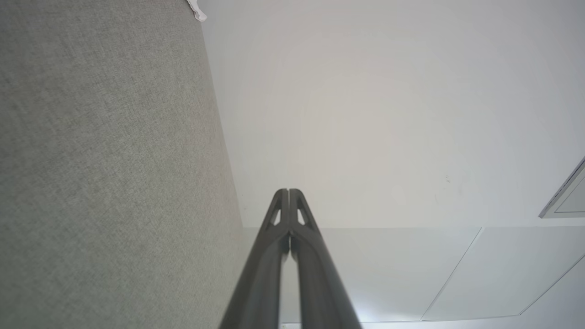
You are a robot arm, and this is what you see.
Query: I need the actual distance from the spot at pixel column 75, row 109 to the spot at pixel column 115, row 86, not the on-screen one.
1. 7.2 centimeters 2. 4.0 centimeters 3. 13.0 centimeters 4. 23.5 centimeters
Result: 2
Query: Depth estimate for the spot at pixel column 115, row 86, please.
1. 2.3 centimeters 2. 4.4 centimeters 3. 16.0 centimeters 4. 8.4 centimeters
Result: 3
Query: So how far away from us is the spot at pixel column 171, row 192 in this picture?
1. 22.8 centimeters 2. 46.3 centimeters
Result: 1
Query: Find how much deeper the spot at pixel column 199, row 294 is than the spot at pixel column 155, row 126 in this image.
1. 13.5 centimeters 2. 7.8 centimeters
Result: 2
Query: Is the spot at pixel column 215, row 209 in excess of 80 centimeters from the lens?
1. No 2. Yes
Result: 1
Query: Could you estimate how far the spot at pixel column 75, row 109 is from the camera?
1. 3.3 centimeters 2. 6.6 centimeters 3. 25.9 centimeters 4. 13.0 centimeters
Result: 4
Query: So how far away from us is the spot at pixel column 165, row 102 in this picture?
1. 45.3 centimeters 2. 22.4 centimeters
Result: 2
